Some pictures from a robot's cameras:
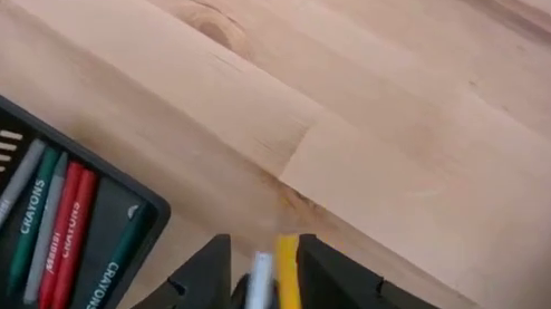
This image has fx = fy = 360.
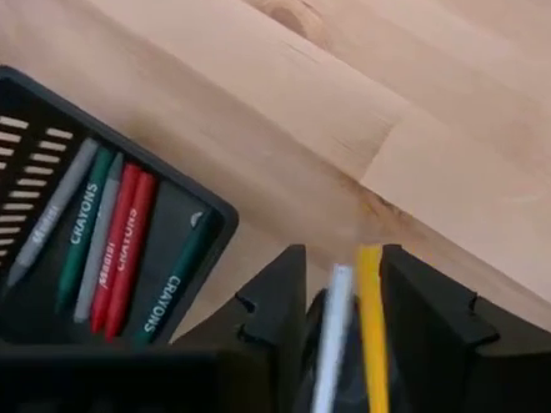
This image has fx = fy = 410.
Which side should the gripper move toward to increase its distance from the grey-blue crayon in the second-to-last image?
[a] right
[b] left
[a] right
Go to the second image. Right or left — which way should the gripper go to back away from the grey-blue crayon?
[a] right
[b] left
[a] right
